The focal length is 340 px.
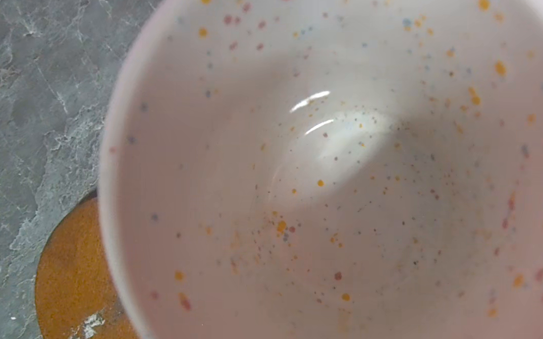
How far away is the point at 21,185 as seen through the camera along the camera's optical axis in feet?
0.764

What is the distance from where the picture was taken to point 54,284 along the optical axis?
0.212 meters

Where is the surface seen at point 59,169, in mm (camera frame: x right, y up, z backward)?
(-115, -2, -225)

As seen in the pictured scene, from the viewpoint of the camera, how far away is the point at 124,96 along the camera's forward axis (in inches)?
2.59

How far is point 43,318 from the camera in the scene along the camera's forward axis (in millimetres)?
214

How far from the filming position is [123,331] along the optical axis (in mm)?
198

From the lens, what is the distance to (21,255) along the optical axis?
23.3 cm

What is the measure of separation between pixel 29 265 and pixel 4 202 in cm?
3.7

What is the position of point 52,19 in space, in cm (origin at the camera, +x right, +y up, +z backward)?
(-11.6, 7.6, -22.7)

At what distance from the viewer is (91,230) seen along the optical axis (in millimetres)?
205

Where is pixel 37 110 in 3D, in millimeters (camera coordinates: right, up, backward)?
(-126, 29, -230)

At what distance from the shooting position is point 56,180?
0.742 feet

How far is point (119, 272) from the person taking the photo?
0.063 m
